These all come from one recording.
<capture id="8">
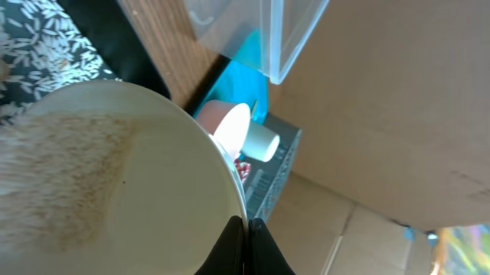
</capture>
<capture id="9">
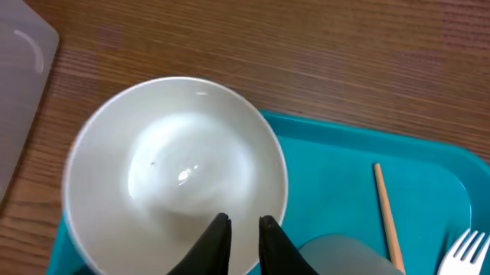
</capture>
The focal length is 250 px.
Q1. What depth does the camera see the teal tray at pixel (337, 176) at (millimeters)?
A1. 185 millimeters

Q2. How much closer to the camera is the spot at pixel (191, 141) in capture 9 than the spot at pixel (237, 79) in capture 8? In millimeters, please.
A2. 223 millimeters

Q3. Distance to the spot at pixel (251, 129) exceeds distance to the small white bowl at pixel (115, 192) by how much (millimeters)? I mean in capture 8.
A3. 318 millimeters

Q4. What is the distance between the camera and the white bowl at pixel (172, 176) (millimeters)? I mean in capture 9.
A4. 174 millimeters

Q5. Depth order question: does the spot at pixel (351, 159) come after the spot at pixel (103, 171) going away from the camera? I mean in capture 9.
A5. yes

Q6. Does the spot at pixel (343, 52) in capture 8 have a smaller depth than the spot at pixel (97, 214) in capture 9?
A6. no

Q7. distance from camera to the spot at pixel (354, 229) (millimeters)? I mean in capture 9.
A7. 180 millimeters

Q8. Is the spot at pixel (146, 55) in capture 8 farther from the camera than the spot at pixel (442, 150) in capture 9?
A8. no

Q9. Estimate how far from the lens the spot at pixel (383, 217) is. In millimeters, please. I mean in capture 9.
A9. 179 millimeters

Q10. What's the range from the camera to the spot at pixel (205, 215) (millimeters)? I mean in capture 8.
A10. 131 millimeters

